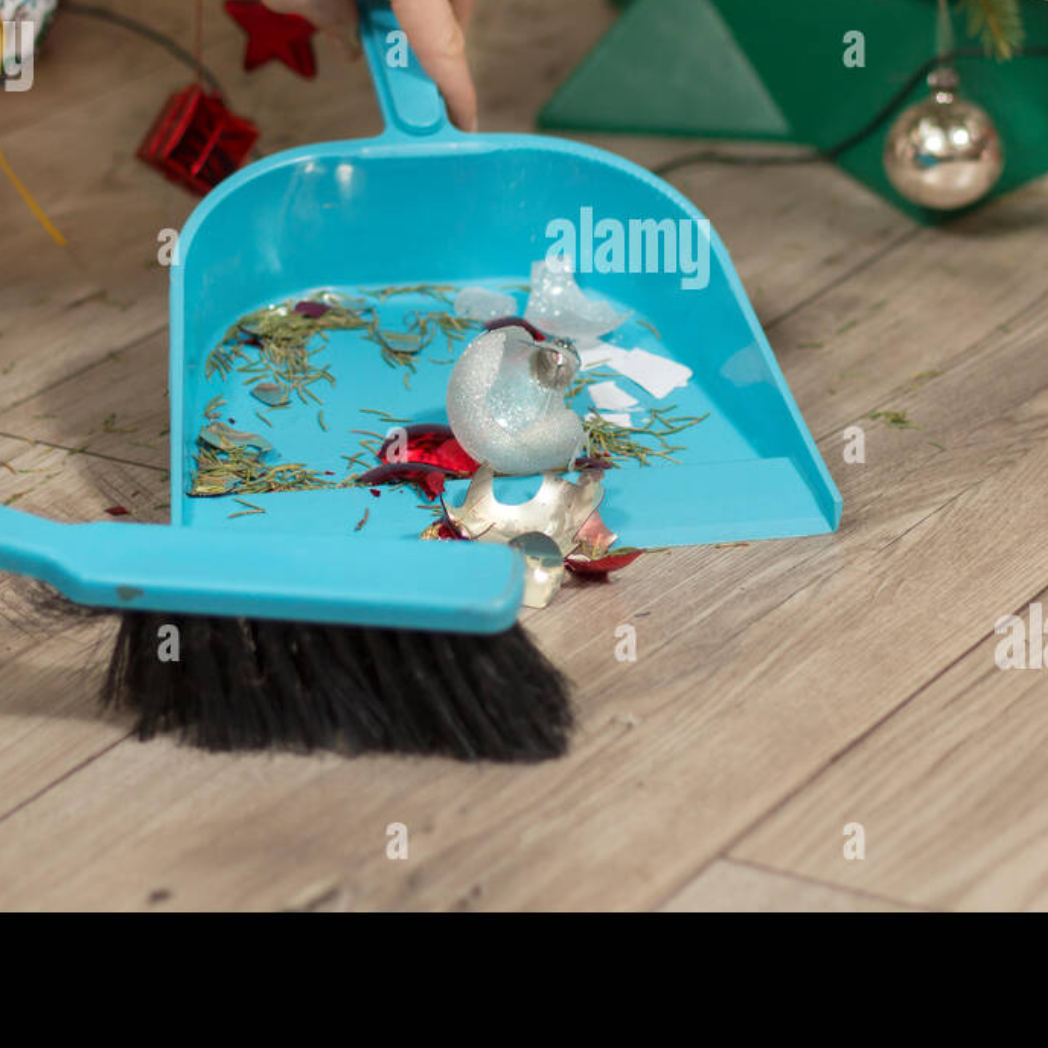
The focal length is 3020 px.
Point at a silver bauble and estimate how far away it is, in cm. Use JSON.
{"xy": [943, 150], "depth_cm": 120.3}
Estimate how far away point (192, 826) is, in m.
0.910
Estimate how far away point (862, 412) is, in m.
1.105
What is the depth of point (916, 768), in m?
0.924
